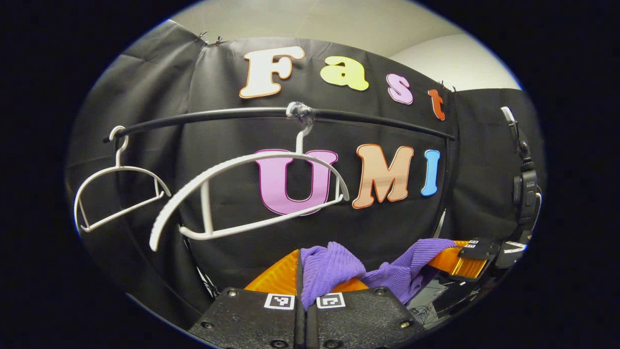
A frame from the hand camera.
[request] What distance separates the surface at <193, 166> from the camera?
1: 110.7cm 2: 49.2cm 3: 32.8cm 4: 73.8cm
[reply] 2: 49.2cm
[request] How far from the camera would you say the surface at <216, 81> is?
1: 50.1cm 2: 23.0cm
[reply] 1: 50.1cm
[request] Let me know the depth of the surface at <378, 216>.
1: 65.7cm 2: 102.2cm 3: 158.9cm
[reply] 1: 65.7cm
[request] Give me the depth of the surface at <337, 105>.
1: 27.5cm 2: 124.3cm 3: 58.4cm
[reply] 3: 58.4cm
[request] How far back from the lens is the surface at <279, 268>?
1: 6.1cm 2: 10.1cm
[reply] 2: 10.1cm
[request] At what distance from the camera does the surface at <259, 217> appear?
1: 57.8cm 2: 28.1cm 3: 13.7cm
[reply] 1: 57.8cm
